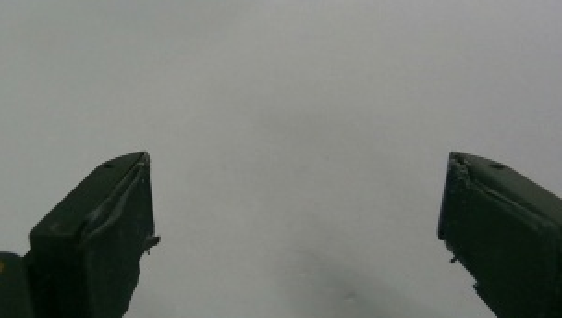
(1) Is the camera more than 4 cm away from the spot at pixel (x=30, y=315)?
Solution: yes
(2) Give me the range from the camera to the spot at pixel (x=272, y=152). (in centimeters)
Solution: 17.8
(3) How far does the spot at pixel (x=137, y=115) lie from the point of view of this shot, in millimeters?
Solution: 194
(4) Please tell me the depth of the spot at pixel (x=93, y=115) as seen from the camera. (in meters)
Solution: 0.194
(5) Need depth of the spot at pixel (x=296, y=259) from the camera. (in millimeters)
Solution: 149
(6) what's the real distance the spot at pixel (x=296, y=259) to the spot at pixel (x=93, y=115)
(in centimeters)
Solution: 12.4
